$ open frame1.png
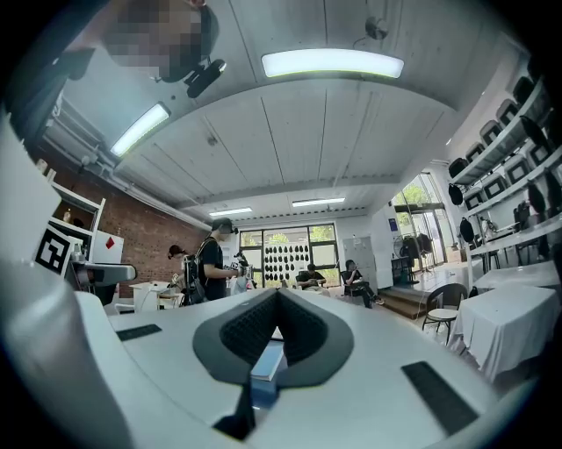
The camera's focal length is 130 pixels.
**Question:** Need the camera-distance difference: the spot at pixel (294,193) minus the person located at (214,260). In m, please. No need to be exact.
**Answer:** approx. 2.1 m

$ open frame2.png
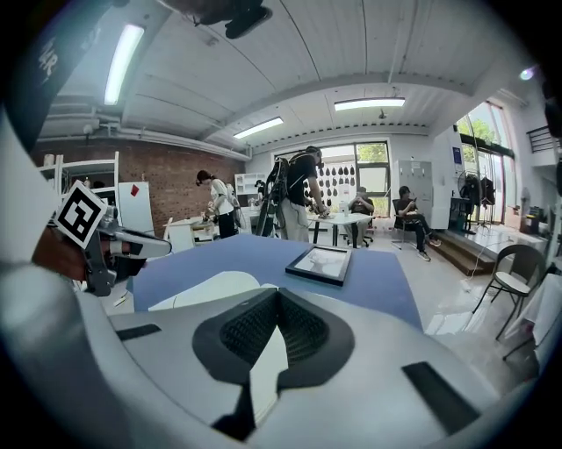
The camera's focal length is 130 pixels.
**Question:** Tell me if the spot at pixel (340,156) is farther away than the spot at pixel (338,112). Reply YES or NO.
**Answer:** YES

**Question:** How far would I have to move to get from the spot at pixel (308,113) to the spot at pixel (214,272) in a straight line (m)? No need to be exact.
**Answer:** approx. 3.4 m

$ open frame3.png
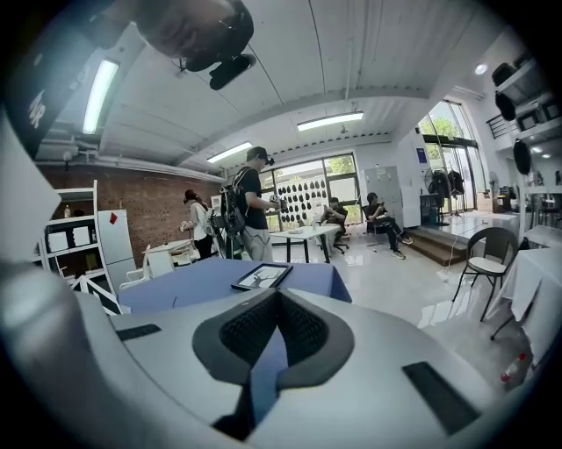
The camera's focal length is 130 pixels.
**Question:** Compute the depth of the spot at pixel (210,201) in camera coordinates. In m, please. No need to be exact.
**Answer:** approx. 4.2 m

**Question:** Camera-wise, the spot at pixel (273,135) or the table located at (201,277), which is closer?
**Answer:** the table located at (201,277)

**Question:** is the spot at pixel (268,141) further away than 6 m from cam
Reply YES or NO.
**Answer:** NO

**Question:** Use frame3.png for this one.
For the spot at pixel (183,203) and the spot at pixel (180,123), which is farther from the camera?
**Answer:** the spot at pixel (183,203)

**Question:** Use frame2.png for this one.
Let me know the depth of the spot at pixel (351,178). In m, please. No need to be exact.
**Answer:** approx. 3.4 m

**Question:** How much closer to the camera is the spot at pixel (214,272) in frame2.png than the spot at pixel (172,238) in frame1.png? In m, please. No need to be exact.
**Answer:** 2.8 m

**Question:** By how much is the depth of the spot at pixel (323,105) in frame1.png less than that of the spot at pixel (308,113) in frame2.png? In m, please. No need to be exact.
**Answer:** 1.2 m

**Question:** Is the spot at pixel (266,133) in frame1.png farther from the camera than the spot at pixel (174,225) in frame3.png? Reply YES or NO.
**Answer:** NO

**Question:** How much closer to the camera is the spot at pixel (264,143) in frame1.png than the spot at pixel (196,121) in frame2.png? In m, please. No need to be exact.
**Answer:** 0.4 m

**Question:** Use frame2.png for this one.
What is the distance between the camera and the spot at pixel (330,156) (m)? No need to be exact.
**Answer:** approx. 3.6 m

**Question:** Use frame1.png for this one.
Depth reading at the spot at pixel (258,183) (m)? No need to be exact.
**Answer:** approx. 2.8 m

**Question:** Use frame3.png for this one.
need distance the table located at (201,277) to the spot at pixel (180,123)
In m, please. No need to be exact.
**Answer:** approx. 2.8 m

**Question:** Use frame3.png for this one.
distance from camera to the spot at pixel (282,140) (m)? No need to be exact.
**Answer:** approx. 3.1 m

